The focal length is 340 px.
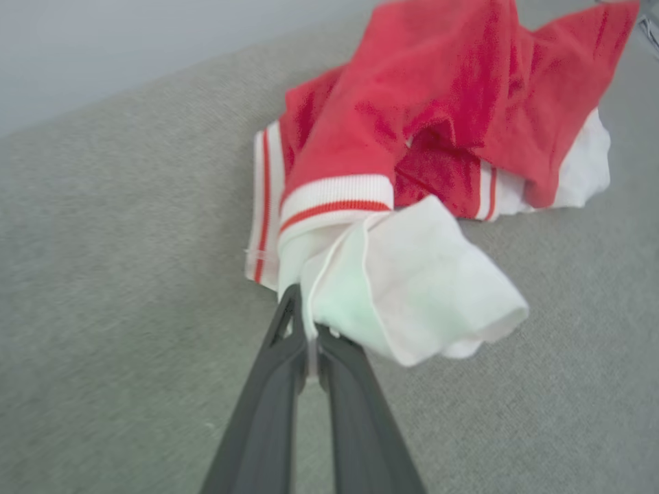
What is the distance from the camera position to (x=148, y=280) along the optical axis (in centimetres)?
17.5

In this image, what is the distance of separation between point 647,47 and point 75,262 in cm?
63.4

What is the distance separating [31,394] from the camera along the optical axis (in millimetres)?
147

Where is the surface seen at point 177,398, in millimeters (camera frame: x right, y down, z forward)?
(-71, 71, 156)

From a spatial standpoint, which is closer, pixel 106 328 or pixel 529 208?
pixel 106 328

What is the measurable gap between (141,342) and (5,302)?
73mm

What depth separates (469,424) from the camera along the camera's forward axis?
17.8 centimetres

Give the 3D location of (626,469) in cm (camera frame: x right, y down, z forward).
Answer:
(17.5, 13.1, 19.7)

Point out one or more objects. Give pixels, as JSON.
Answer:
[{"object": "garment", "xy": [428, 123]}]

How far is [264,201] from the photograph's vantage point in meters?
0.196

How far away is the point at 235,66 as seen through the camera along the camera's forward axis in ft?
0.826

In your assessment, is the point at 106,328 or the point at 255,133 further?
the point at 255,133

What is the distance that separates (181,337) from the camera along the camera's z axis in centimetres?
16.6

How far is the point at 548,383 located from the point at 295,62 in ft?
0.919

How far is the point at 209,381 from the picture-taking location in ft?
0.526

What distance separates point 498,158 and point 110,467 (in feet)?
0.812

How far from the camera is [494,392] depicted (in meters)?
0.187
